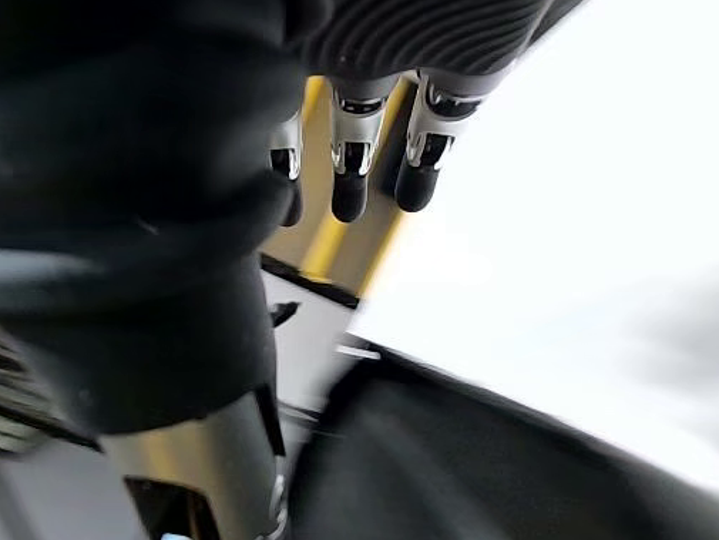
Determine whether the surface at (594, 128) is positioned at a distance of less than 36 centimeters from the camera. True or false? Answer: True.
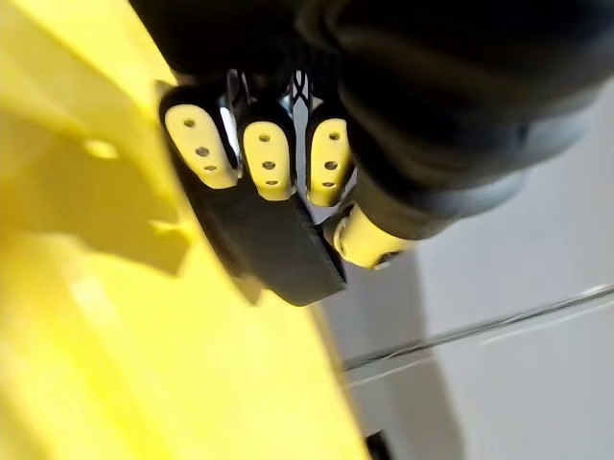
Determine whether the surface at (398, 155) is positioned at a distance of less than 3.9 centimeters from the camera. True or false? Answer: False.
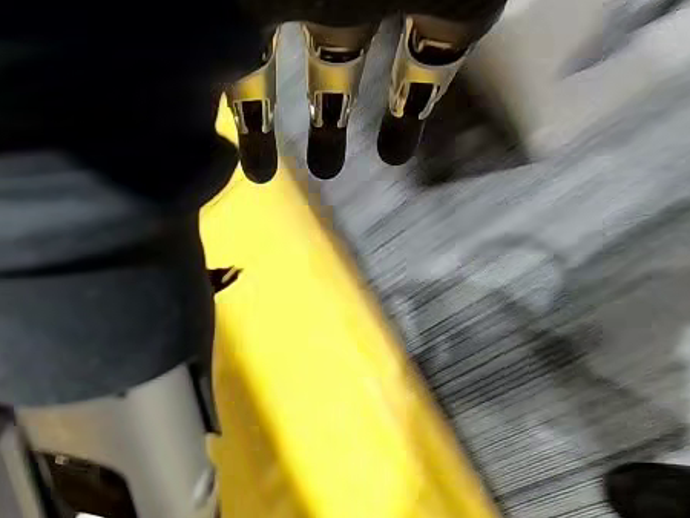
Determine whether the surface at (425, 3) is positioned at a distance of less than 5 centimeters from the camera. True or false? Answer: False.
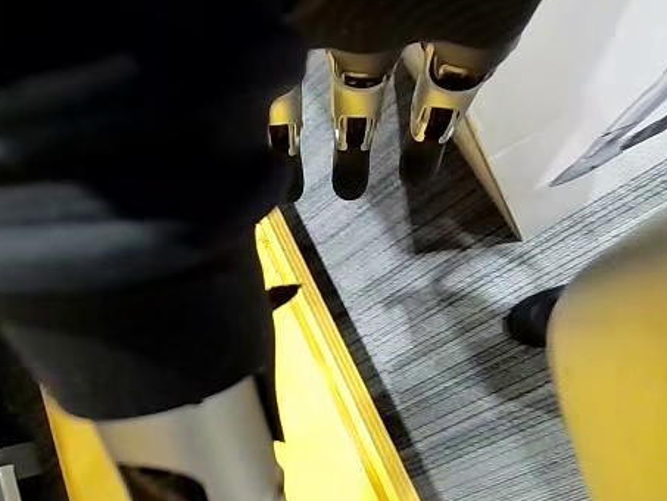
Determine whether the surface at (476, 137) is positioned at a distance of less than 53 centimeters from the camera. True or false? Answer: True.
